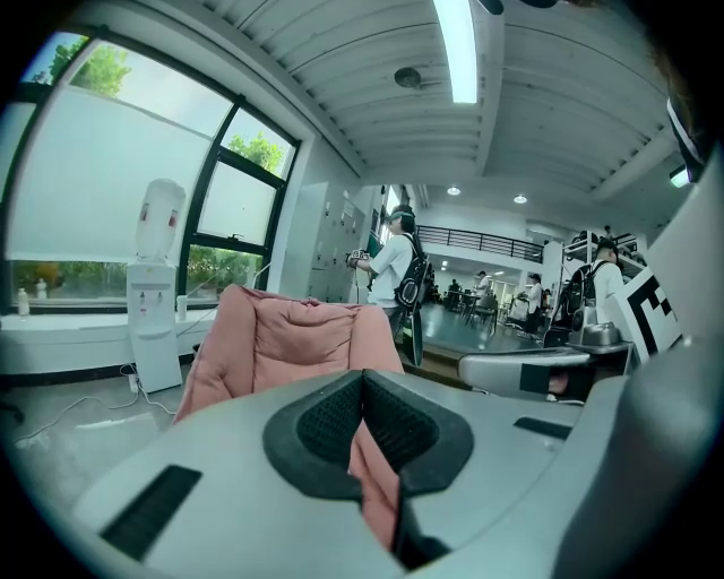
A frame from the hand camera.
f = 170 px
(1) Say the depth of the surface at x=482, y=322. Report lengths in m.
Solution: 3.49 m
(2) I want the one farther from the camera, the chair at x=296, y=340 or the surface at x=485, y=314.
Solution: The surface at x=485, y=314
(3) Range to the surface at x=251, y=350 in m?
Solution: 0.50 m
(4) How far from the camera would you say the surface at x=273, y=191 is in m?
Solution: 1.82 m
